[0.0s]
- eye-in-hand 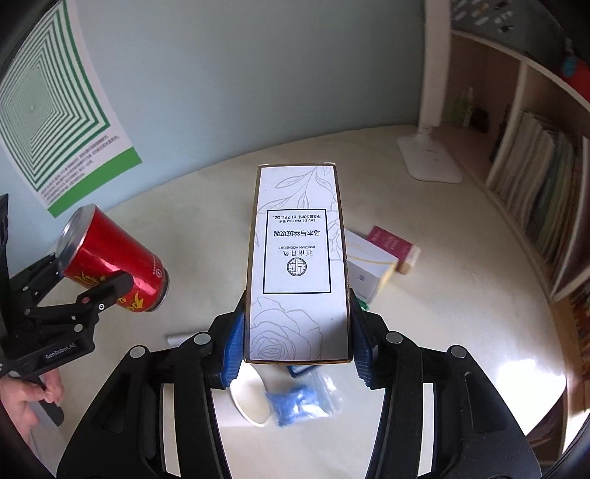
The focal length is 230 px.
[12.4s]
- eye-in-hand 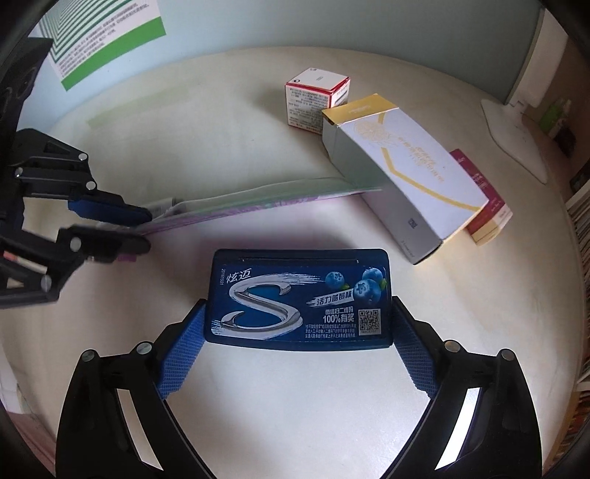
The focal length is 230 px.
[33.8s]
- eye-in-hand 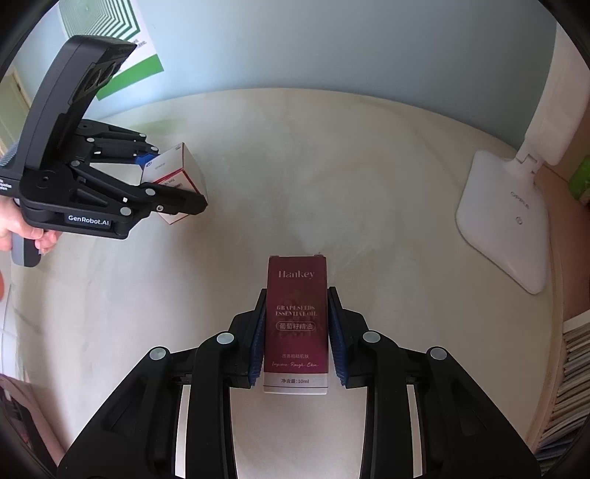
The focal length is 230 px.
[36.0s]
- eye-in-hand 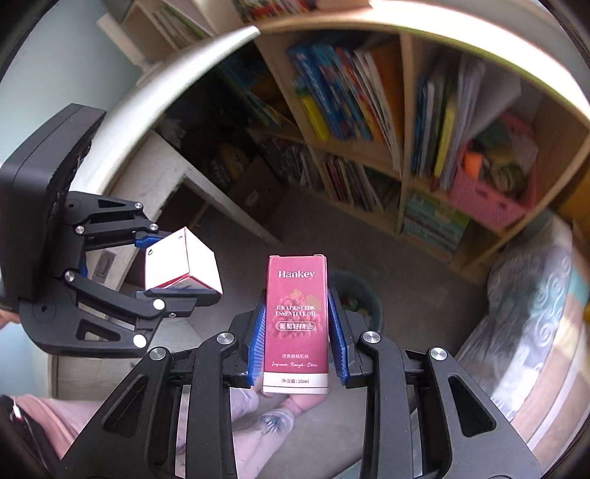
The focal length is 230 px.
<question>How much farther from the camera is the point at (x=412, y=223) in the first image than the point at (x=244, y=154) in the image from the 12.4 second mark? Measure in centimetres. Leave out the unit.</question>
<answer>14.0</answer>
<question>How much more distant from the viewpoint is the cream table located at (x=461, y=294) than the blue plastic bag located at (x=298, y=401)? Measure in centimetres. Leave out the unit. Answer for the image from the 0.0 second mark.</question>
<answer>4.7</answer>
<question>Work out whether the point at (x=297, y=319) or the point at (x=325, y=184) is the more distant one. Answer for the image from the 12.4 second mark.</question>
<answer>point at (x=325, y=184)</answer>
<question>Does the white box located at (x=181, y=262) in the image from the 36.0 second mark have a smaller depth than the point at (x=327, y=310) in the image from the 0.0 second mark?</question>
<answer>No</answer>
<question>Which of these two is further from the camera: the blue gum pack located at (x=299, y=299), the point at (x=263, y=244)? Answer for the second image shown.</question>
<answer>point at (x=263, y=244)</answer>
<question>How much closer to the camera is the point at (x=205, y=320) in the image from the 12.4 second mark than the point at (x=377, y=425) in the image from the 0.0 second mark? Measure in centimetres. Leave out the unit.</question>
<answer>7.2</answer>
